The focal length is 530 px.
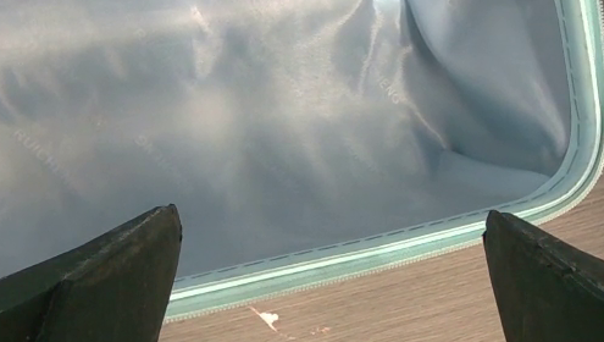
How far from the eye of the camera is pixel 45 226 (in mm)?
306

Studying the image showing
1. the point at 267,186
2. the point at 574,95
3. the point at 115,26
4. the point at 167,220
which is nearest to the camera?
the point at 167,220

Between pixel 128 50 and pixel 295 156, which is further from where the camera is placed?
pixel 295 156

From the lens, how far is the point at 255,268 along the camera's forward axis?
0.222m

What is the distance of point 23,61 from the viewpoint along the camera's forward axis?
290mm

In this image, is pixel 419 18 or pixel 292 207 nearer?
pixel 419 18

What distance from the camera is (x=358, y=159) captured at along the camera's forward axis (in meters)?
0.330

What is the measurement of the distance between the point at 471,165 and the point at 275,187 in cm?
11.9

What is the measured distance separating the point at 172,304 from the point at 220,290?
0.063 ft

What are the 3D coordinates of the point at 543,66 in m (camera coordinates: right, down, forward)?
(0.124, -0.053, 0.260)

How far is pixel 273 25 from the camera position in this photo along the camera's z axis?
1.006 feet

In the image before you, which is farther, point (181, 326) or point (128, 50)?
point (181, 326)

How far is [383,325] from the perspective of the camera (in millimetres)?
357

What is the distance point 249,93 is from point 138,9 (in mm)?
77

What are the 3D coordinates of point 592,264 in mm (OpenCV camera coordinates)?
(55, 18, 96)

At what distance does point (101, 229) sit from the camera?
0.312 metres

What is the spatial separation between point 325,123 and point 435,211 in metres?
0.086

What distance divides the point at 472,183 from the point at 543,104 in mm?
56

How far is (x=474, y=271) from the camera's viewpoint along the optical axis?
1.198ft

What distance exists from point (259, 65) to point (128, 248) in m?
0.211

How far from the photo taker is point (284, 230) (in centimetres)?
32.9

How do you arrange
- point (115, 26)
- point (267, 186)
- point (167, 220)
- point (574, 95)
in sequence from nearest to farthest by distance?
point (167, 220)
point (574, 95)
point (115, 26)
point (267, 186)

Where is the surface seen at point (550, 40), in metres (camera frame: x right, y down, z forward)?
(0.124, -0.065, 0.252)
